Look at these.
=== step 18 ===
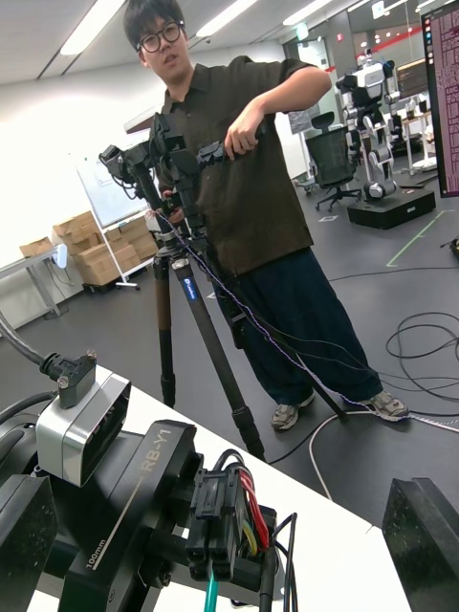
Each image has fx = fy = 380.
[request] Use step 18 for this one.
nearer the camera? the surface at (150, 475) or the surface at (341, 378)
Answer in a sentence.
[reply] The surface at (150, 475) is closer to the camera.
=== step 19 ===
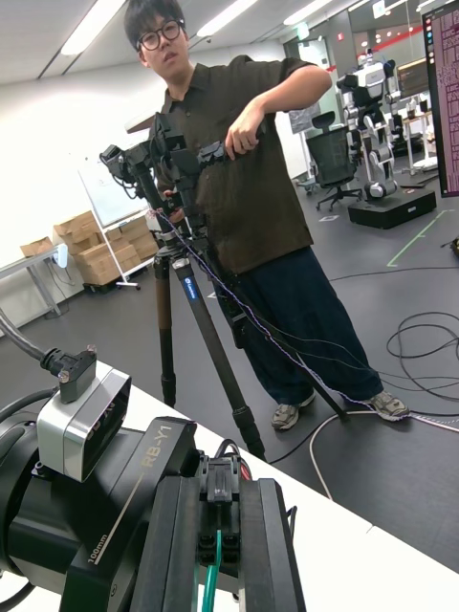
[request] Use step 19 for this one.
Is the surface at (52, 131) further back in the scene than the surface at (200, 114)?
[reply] Yes.
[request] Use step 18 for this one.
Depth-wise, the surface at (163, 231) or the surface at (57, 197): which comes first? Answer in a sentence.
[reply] The nearer one is the surface at (163, 231).
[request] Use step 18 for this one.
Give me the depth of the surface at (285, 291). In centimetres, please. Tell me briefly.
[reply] Looks like 133 centimetres.
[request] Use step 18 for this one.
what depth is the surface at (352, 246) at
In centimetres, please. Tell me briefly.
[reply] 352 centimetres.
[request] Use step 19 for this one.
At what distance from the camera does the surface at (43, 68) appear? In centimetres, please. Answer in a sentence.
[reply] I'd say 444 centimetres.
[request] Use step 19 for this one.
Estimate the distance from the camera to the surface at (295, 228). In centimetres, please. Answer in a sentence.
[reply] I'd say 127 centimetres.
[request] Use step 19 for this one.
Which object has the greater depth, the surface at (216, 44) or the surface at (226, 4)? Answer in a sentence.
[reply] I'd go with the surface at (216, 44).
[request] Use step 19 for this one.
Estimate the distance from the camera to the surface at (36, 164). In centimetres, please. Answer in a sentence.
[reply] It's roughly 457 centimetres from the lens.
